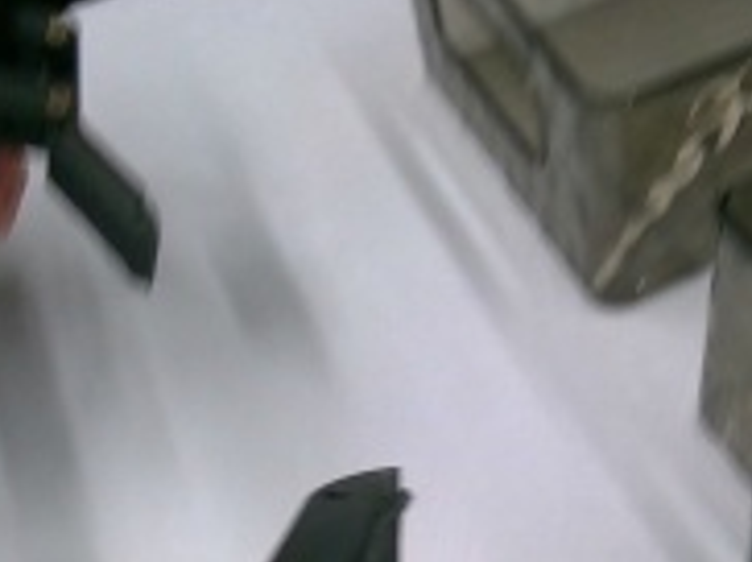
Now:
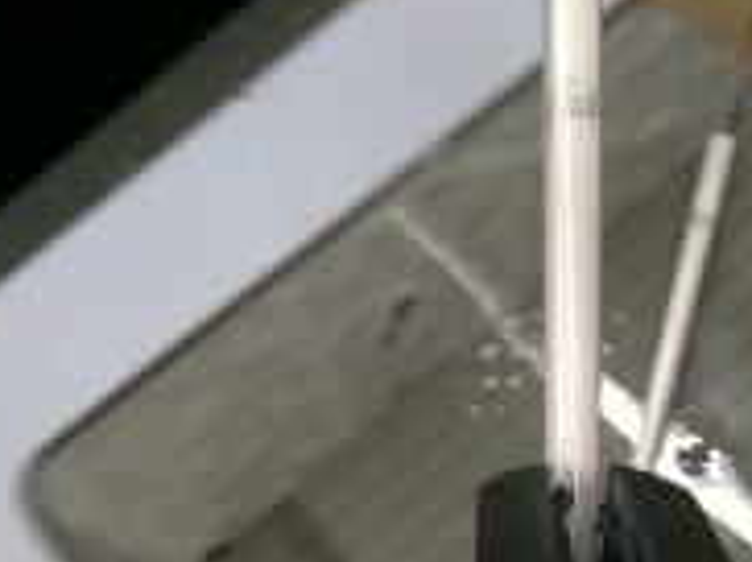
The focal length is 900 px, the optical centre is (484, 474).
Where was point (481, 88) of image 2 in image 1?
out of view
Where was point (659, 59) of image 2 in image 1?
out of view
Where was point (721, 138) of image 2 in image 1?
out of view
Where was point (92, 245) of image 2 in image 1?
out of view
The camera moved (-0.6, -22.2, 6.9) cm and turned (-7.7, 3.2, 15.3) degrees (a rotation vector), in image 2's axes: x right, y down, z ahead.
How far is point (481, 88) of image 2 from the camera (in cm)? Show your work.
In image 1: out of view, so can't triangulate
Estimated depth ≈ 30.4 cm
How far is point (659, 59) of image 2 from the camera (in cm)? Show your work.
In image 1: out of view, so can't triangulate
Estimated depth ≈ 24.8 cm
